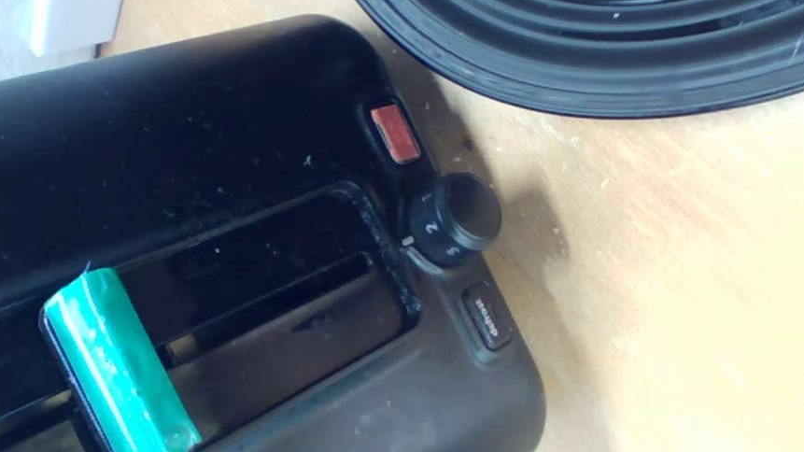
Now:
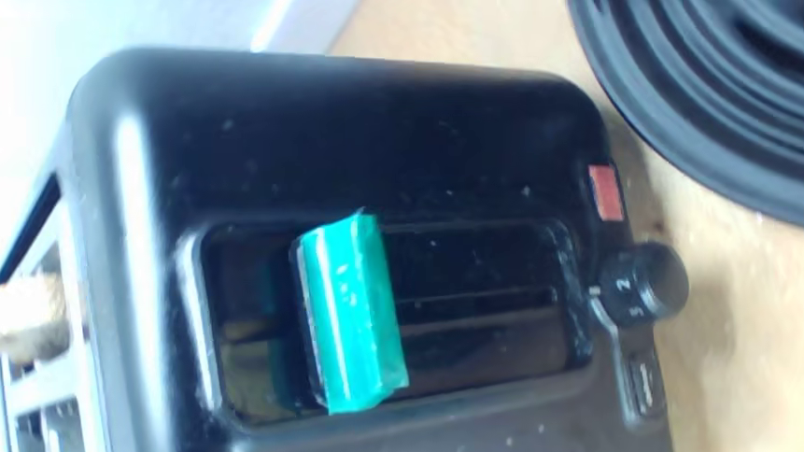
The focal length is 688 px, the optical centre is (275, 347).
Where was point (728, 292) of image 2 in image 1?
[548, 194]
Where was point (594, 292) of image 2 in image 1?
[407, 243]
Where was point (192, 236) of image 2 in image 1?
out of view
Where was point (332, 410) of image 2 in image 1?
out of view
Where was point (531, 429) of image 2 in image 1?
[379, 407]
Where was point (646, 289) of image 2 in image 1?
[454, 226]
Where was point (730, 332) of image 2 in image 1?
[561, 236]
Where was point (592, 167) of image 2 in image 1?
[374, 111]
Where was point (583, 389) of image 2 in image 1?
[423, 347]
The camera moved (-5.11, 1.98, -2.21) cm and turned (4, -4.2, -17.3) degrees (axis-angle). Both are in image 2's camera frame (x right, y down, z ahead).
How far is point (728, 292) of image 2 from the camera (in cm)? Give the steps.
Match in image 1: (548, 194)
Lens distortion: small
With the camera's turn undone = (548, 194) rotated by (-4, 4.2, 17.3) degrees = (632, 336)
Shift in x = 632 - 728 = -96 px
Pixels from centre = 632 - 275 = 357 px
Depth = (focal length * move right - pixels from centre * move ahead) / shift = (688 * (-5.11) - 357 * (-2.21)) / (-96) = (-3515.68 - (-788.97)) / (-96) = -2726.71 / (-96) = 28.4 cm
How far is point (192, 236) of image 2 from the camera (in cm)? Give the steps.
Match in image 1: out of view, so can't triangulate
Depth ~ 20.5 cm
